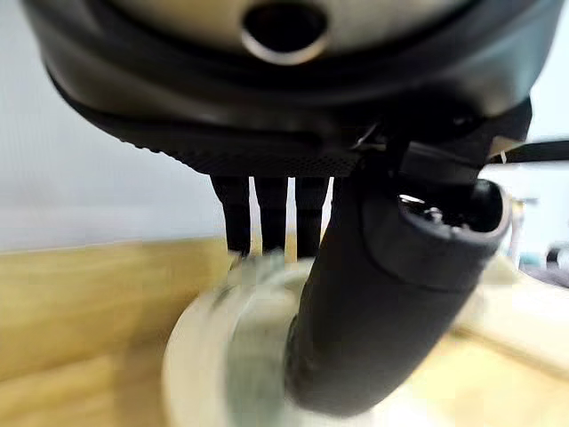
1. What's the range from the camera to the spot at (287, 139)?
around 6 centimeters
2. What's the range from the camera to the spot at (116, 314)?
around 19 centimeters
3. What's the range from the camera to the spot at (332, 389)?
around 8 centimeters
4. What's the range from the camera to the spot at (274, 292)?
around 13 centimeters
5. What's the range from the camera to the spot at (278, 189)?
around 14 centimeters
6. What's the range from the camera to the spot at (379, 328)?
around 7 centimeters
